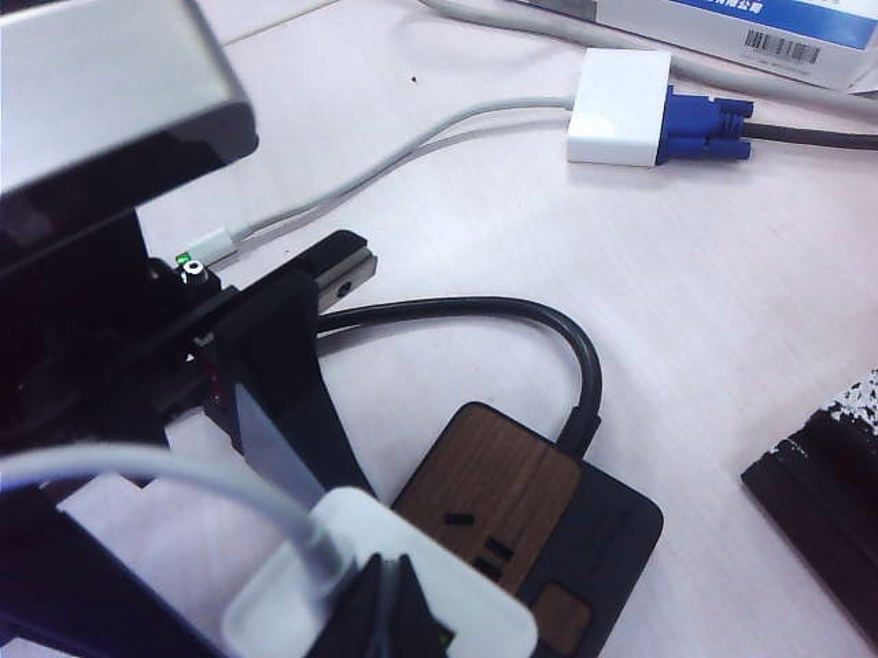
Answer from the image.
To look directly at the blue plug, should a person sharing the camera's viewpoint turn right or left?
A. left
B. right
B. right
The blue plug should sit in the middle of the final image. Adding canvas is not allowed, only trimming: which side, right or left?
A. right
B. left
B. left
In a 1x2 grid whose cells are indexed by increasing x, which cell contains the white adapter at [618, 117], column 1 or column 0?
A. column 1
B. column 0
A. column 1
